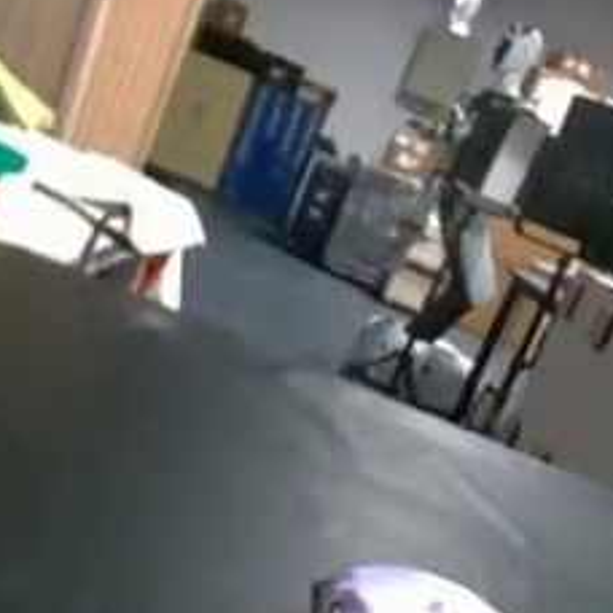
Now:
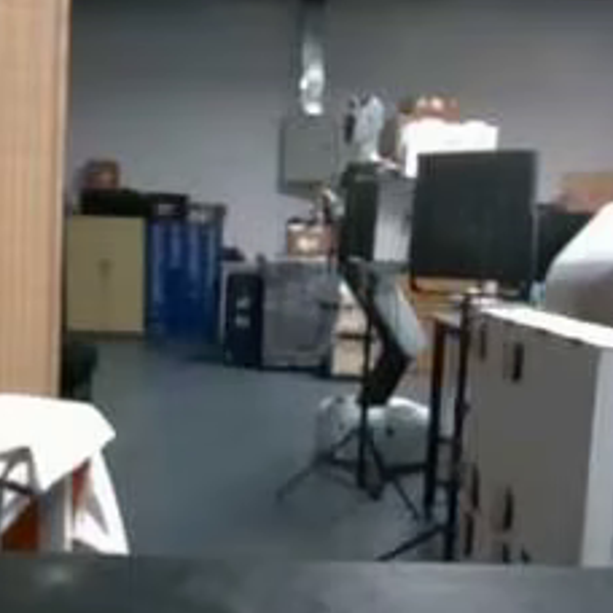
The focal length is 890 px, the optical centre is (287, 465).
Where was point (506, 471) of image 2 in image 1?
[552, 436]
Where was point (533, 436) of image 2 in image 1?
[591, 410]
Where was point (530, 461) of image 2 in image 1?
[579, 432]
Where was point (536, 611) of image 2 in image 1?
out of view
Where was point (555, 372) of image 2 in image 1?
out of view
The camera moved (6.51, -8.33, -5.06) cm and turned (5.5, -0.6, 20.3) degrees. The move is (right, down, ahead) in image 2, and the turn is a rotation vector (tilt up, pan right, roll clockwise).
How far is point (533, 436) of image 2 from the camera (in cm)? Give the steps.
In image 1: (591, 410)
Lens distortion: small
Corrected for the turn = (591, 410) rotated by (-5.5, 0.6, -20.3) degrees = (576, 390)
Shift in y = 390 − 436 = -46 px
Pixels from centre = 390 − 465 = -75 px
Depth = (focal length × move down − pixels from centre × move ahead) ÷ shift = (890 × (-8.33) − (-75) × (-5.06)) ÷ (-46) = (-7413.7 − 379.5) ÷ (-46) = -7793.2 ÷ (-46) = 169.4 cm
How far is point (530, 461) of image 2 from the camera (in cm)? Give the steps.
In image 1: (579, 432)
Lens distortion: small
Corrected for the turn = (579, 432) rotated by (-5.5, 0.6, -20.3) degrees = (573, 415)
Shift in y = 415 − 461 = -46 px
Pixels from centre = 415 − 465 = -50 px
Depth = (focal length × move down − pixels from centre × move ahead) ÷ shift = (890 × (-8.33) − (-50) × (-5.06)) ÷ (-46) = (-7413.7 − 253) ÷ (-46) = -7666.7 ÷ (-46) = 166.7 cm
